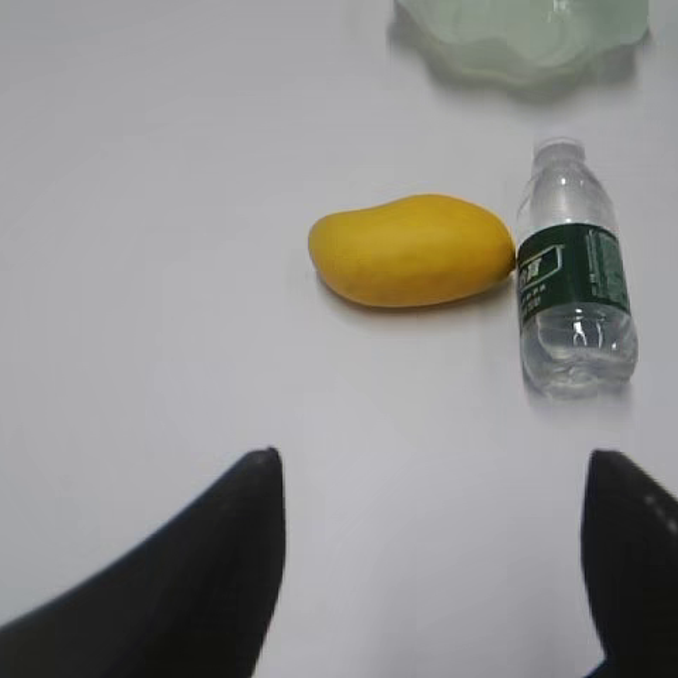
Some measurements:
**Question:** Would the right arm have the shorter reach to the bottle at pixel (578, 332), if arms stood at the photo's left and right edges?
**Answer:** yes

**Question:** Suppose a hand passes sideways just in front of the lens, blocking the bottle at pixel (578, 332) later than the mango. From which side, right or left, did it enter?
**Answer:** left

